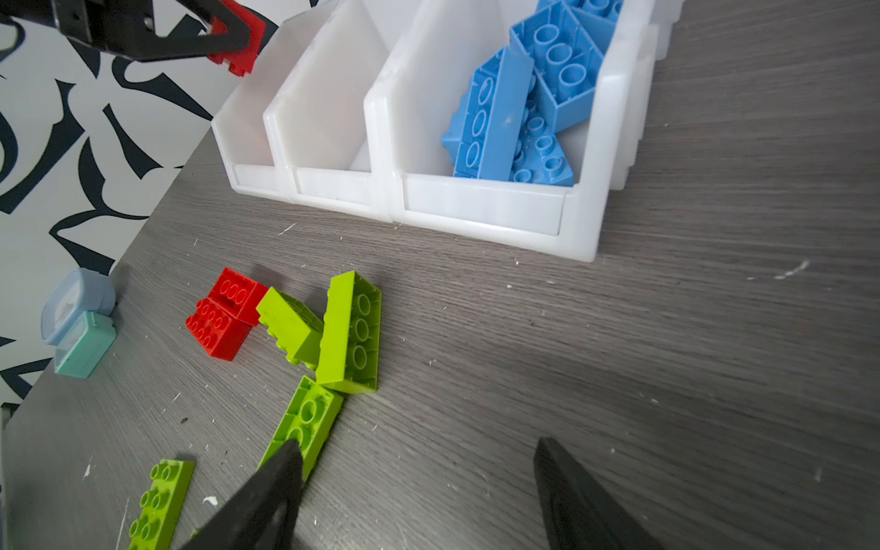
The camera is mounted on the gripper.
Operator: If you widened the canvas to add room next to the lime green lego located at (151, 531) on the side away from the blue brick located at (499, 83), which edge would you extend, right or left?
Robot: left
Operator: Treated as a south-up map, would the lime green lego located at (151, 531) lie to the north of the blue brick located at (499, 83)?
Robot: yes
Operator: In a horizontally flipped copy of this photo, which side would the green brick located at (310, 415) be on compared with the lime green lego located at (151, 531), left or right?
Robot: left
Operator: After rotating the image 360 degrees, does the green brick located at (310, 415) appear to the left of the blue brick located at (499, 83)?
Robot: yes
